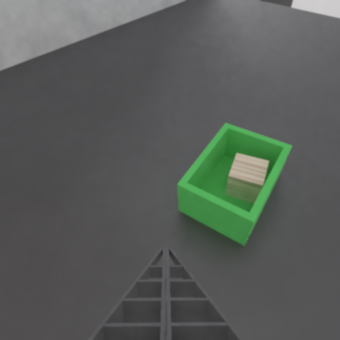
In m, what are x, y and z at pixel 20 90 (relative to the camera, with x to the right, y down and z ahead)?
(-0.304, -0.163, 0.503)

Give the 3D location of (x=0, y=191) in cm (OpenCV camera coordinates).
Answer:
(-23.0, 2.9, 33.4)

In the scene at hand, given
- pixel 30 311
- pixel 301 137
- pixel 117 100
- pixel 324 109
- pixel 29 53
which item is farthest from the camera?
pixel 29 53

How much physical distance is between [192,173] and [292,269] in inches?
5.44

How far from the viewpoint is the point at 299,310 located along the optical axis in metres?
0.22

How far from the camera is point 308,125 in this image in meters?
0.38

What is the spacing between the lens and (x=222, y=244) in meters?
0.27

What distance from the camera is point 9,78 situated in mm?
539

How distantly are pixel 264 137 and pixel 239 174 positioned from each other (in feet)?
0.19

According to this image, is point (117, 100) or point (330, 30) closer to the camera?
point (117, 100)

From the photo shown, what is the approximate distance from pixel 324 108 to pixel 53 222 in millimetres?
438

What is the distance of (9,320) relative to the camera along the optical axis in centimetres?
23.2

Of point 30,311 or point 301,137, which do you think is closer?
point 30,311

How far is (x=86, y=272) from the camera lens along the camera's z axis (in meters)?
0.26

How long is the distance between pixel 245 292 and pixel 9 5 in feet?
2.22

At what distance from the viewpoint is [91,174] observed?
0.34 metres

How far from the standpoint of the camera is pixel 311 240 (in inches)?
10.35
